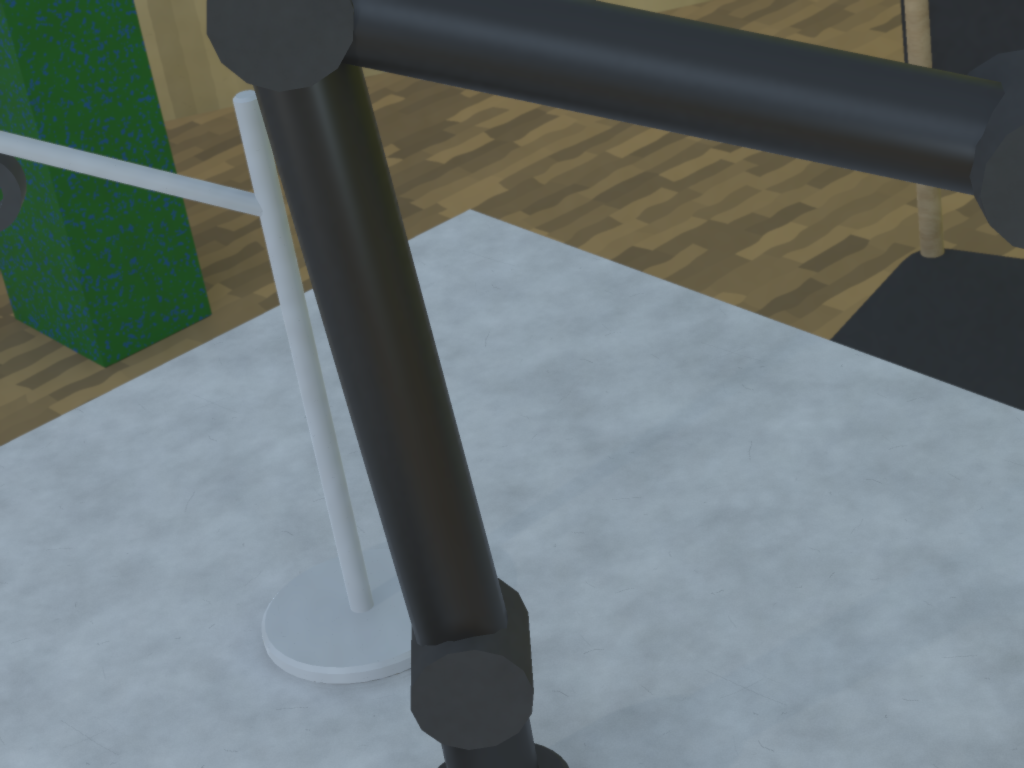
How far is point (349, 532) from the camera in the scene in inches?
55.55

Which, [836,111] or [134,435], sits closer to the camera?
[836,111]

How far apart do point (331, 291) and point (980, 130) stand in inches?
12.68

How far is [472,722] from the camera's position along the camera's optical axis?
1167 millimetres

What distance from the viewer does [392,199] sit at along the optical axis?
3.430 feet

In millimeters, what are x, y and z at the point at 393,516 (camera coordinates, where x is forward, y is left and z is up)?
(1120, 62, -69)

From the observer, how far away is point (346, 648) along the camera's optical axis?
4.623 feet

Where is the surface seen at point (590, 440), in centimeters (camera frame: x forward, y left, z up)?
(161.6, -5.9, -4.2)

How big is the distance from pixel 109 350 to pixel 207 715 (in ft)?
7.604

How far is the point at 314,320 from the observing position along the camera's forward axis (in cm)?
185.6

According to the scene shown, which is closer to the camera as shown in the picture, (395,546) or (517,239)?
(395,546)

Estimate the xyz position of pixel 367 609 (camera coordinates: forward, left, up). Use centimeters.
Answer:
(144.2, 9.7, -15.1)

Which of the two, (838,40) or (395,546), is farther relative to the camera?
(838,40)

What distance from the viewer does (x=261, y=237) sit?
401.7 cm

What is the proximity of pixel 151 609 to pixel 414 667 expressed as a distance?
1.302 ft

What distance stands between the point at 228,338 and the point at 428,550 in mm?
765

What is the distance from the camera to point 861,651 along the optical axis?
134.7cm

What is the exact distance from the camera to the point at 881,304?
2.486 meters

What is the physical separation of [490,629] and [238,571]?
1.368 ft

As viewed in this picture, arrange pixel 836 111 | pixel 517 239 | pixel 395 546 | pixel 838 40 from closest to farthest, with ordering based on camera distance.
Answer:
pixel 836 111, pixel 395 546, pixel 517 239, pixel 838 40

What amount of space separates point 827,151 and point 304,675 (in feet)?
1.985

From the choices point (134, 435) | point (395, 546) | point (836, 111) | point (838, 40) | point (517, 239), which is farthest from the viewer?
point (838, 40)

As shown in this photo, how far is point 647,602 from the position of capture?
142.7 cm
